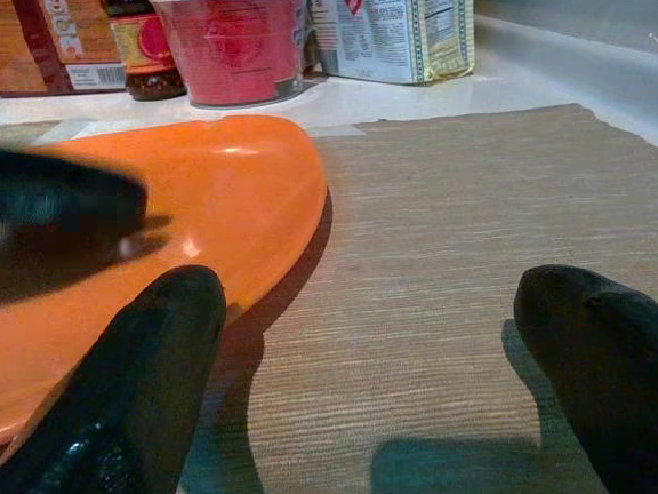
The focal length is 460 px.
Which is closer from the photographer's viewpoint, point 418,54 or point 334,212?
point 334,212

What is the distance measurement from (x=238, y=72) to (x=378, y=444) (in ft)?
1.088

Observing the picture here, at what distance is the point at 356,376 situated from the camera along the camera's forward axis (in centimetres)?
11.4

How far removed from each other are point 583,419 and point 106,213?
0.479 ft

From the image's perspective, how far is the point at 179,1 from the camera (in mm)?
339

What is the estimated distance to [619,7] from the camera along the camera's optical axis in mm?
290

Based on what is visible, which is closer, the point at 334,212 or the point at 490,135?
the point at 334,212

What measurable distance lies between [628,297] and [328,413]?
67 mm

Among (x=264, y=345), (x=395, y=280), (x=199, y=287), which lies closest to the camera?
(x=199, y=287)

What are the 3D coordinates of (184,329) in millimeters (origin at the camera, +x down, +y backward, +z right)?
(14, -79, -25)

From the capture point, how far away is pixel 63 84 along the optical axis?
1.599ft

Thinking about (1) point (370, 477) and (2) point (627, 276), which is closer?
(1) point (370, 477)

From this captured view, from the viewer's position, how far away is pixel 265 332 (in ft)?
0.425

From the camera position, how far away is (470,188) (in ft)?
0.662

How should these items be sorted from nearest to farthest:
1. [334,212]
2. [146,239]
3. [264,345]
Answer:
1. [264,345]
2. [146,239]
3. [334,212]

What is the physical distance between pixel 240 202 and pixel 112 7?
0.329 metres

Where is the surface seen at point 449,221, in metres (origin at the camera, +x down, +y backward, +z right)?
(-0.010, -0.177, 0.047)

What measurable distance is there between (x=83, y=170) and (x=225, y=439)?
99mm

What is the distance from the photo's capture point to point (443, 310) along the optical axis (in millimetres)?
132

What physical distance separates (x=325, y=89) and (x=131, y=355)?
384 millimetres

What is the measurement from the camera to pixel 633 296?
0.075 meters

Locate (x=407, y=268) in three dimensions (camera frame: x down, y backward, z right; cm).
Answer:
(0.7, -15.2, 2.6)

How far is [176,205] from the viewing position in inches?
7.45
